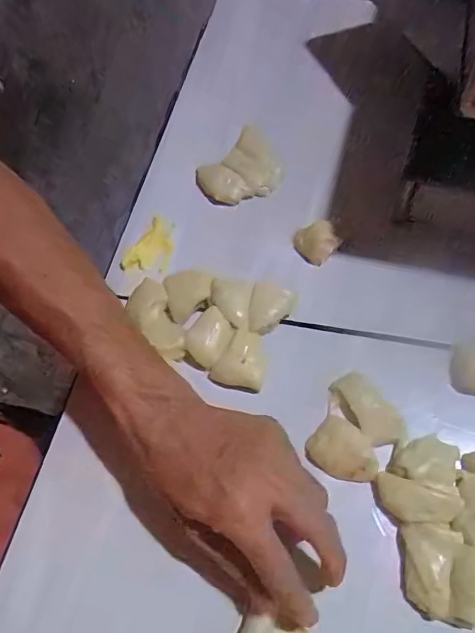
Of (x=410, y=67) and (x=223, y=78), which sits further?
(x=223, y=78)

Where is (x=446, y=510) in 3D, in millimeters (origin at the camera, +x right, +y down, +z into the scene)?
(137, 128, 284)

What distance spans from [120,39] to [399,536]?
0.50 m

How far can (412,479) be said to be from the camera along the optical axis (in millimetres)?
294

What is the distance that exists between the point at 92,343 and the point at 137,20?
0.31 m

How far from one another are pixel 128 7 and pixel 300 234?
0.819 feet

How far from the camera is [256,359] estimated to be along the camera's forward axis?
14.04 inches

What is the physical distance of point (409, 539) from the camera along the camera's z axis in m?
0.28

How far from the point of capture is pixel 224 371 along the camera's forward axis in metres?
0.35

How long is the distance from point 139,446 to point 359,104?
0.33 m

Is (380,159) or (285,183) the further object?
(285,183)

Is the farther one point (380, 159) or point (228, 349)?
point (380, 159)

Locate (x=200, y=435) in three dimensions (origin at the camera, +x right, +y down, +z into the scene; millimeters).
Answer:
(-22, 73, 275)

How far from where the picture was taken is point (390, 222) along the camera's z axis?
434 millimetres

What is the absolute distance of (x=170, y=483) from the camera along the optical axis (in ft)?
0.86

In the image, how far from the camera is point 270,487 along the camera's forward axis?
0.814 feet

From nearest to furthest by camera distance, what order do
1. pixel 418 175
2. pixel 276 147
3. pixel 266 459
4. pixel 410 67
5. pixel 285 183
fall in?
pixel 266 459 → pixel 410 67 → pixel 418 175 → pixel 276 147 → pixel 285 183

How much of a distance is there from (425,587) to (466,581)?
25mm

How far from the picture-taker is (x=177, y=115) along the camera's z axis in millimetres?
515

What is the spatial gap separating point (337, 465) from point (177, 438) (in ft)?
0.38

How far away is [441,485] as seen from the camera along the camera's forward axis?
291mm

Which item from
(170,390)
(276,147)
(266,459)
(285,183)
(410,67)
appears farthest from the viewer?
(285,183)

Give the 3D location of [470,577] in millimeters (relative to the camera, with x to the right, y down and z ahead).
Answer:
(141, 158, 259)
